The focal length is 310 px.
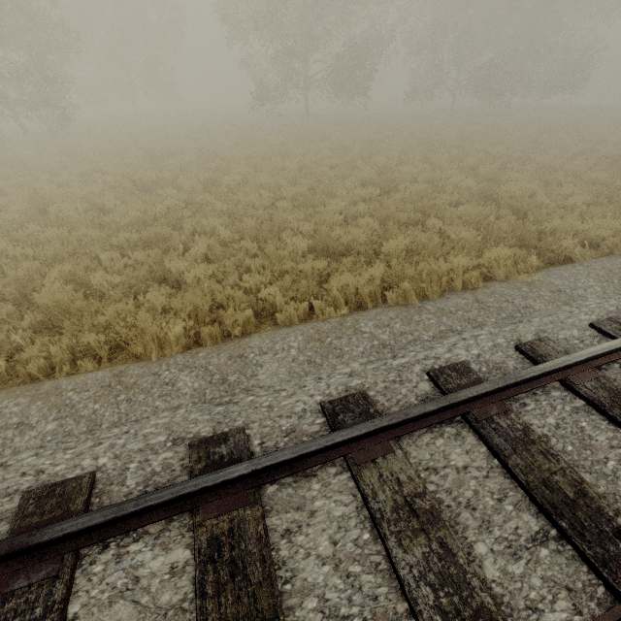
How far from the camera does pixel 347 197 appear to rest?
9.62m

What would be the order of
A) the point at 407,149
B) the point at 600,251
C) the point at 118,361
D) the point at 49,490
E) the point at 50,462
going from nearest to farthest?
the point at 49,490, the point at 50,462, the point at 118,361, the point at 600,251, the point at 407,149

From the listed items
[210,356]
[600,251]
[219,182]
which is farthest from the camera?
[219,182]

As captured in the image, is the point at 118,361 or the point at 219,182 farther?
the point at 219,182

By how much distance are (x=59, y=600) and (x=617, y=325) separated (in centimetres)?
595

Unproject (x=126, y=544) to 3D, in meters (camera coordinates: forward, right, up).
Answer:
(2.15, -1.27, -1.62)

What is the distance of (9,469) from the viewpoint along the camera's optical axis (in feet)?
8.64

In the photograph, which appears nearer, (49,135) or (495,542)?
(495,542)

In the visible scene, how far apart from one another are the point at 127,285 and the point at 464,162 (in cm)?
1308

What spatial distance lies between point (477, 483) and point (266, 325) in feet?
11.4

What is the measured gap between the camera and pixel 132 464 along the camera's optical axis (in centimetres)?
261

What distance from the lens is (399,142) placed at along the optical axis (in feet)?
55.8

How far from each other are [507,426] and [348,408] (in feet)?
4.66

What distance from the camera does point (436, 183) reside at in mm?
10508

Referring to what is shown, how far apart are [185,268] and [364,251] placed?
368 cm

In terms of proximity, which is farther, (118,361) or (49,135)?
(49,135)

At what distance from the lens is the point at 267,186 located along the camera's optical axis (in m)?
10.1

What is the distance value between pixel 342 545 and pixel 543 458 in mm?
1791

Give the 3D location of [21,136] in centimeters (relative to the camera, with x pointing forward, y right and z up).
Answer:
(2175, -2022, 1220)

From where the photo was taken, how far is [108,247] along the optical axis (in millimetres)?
6805

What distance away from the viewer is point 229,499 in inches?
91.3

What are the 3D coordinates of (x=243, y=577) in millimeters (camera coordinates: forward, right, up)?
(1956, -425, -1684)

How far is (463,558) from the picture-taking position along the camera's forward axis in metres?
2.02
